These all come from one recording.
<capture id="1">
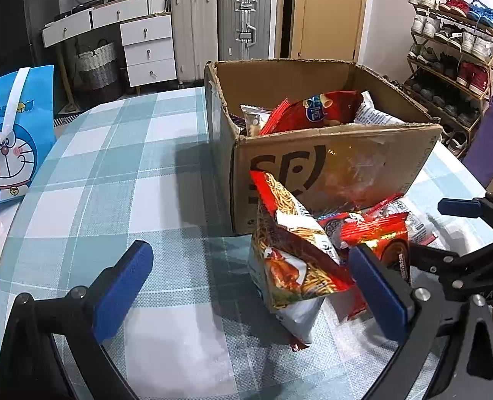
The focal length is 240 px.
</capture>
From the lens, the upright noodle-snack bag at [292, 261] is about 4.2 inches away.
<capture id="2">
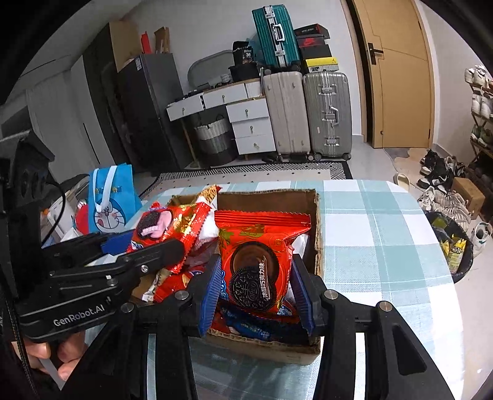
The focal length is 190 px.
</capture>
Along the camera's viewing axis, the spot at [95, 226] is 18.9 inches out.
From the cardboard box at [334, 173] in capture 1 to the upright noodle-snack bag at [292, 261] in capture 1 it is 3.5 inches.
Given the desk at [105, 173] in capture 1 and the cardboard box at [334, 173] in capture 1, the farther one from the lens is the desk.
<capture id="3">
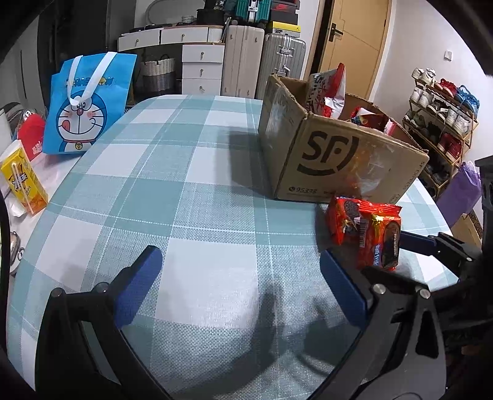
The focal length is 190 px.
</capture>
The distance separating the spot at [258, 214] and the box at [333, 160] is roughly 3.7 inches.
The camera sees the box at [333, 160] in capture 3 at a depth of 6.5 inches.
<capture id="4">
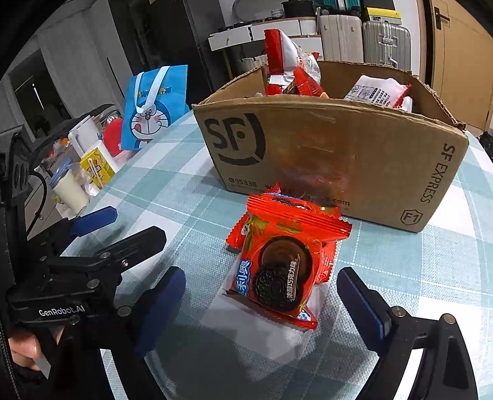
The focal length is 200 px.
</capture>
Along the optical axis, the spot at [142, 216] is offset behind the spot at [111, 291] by 6.6 inches.
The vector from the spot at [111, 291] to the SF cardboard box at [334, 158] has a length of 6.2 inches.
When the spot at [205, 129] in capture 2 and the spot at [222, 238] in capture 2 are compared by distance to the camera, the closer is the spot at [222, 238] in capture 2.
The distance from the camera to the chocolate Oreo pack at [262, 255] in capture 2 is 4.3 inches.
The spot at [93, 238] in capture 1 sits 8.0 inches from the camera.
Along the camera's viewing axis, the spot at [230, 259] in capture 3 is 6.2 inches out.
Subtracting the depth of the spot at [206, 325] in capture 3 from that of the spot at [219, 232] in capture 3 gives 2.4 inches.
